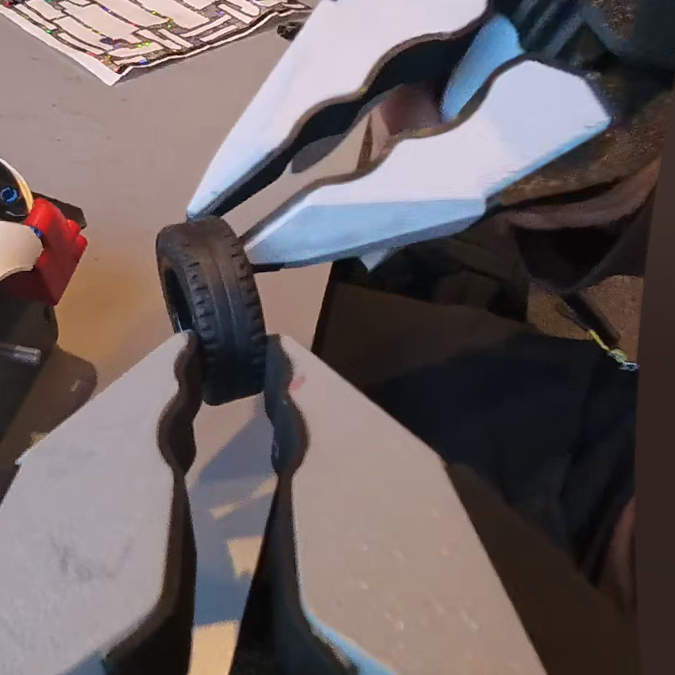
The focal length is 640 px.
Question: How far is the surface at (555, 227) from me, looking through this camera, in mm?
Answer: approximately 259mm

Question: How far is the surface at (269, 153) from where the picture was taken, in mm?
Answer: approximately 155mm

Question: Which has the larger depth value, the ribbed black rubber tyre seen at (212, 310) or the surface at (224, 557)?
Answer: the surface at (224, 557)

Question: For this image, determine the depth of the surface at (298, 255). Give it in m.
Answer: approximately 0.158m

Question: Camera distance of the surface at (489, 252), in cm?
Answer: approximately 77.7cm

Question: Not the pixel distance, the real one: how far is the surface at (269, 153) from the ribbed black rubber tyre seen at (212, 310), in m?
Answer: approximately 0.045m

